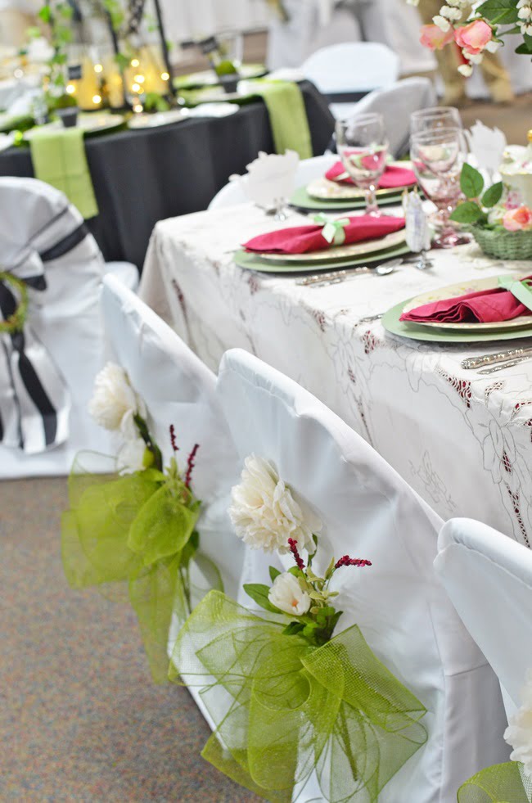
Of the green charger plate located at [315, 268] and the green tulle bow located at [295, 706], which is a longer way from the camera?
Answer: The green charger plate.
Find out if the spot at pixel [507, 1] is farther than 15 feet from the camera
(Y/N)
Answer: N.
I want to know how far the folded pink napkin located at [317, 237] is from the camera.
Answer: Approx. 8.7 feet.
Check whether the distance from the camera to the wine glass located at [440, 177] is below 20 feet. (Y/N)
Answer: Y.
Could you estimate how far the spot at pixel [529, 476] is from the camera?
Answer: Approx. 6.5 feet.
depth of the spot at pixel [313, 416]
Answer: Approx. 6.2 feet.
